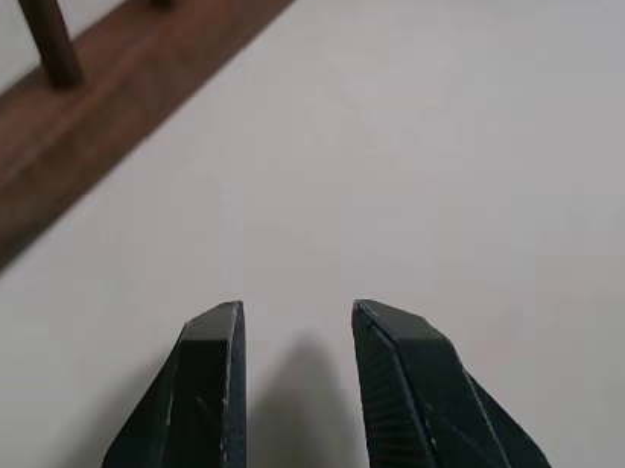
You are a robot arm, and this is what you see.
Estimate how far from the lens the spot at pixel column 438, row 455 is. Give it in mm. 64 mm
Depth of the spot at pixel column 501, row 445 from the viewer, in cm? 6.6 cm
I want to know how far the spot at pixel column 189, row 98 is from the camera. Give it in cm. 17.2 cm
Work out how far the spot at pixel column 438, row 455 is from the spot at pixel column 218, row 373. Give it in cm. 2.7 cm
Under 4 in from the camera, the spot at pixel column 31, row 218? no
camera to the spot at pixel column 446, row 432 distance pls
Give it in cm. 6.6 cm
